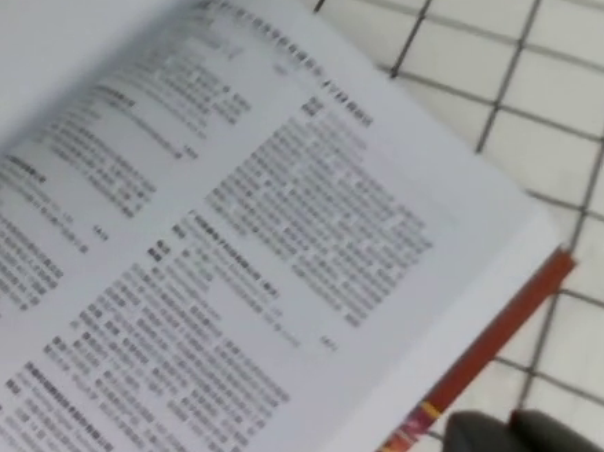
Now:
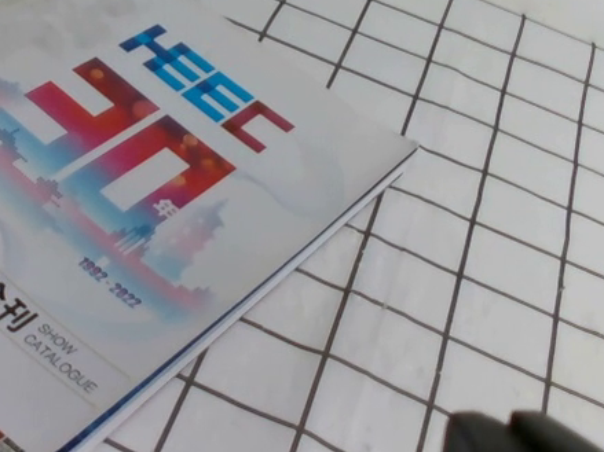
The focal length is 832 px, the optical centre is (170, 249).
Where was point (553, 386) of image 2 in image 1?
out of view
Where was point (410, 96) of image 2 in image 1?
[602, 139]
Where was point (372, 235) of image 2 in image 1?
[532, 373]
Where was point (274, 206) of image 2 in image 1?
[396, 353]
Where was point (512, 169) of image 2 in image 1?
out of view
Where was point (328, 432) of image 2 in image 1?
out of view
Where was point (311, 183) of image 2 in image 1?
[448, 310]
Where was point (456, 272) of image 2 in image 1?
out of view
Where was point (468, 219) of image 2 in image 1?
out of view
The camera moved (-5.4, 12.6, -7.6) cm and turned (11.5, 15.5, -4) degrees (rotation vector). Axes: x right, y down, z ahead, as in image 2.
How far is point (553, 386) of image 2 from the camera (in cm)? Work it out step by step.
Same point in image 1: out of view, so can't triangulate
Depth by eye ~ 37.1 cm
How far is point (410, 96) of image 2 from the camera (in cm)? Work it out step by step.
Same point in image 1: (602, 139)
Lens distortion: small
With the camera's turn undone = (602, 139) rotated by (-11.5, -15.5, 4) degrees = (345, 330)
Disparity in y = 330 - 96 = 234 px
Pixels from centre = 330 - 249 = 81 px
Depth = (focal length * move down - pixels from centre * move ahead) / disparity = (832 * 12.6 - 81 * (-7.6)) / 234 = (10483.2 - (-615.6)) / 234 = 11098.8 / 234 = 47.4 cm
